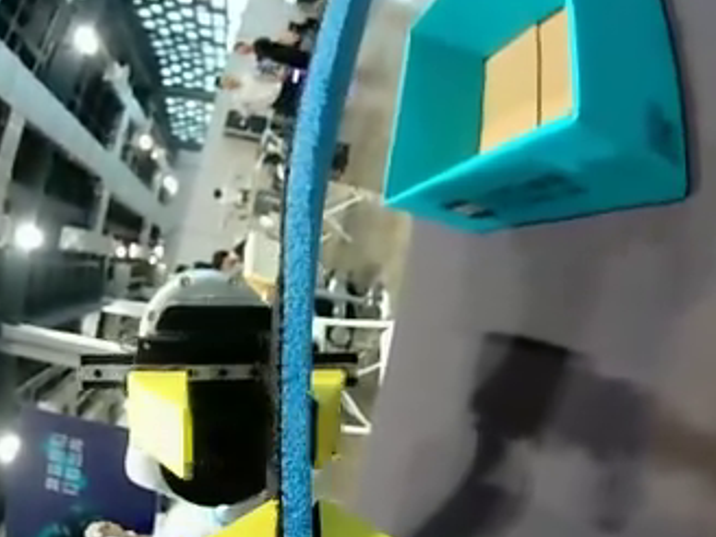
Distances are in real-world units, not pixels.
distance from point x=459, y=415 to point x=476, y=396 is roughly 1.6 inches
The distance between the lens and point x=428, y=254 is 30.5 inches.
When point x=129, y=7 and point x=684, y=317 are compared by camera distance, the farther is point x=129, y=7.
